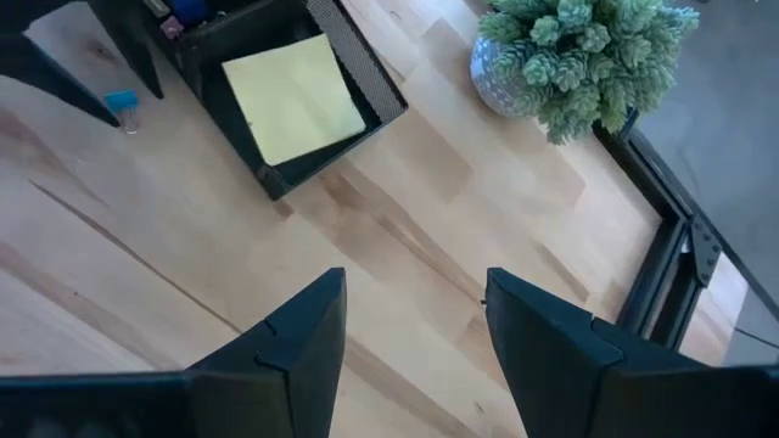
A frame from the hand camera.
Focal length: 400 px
Measured at the fingertips, my distance to the clip located at (122,104) is 24.4 centimetres.
In the tool frame, the organizer located at (364,73) is offset from the fingertips by 2.8 centimetres left, 5.3 centimetres up and 22.8 centimetres forward.
